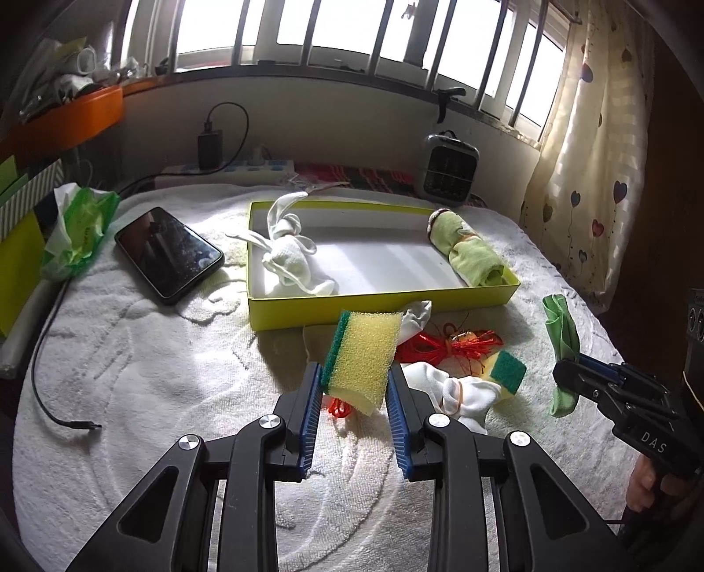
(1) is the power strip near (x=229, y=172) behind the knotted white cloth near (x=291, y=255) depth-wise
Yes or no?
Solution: Yes.
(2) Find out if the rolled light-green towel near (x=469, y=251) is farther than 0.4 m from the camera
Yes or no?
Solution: No.
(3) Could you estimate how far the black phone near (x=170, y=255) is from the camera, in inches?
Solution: Close to 8.7 in.
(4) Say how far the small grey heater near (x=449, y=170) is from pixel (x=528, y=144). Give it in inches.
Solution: I'd say 16.1 in.
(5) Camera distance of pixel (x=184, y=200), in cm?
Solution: 31.9 cm, roughly.
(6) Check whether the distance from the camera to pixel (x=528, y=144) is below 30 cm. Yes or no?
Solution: No.
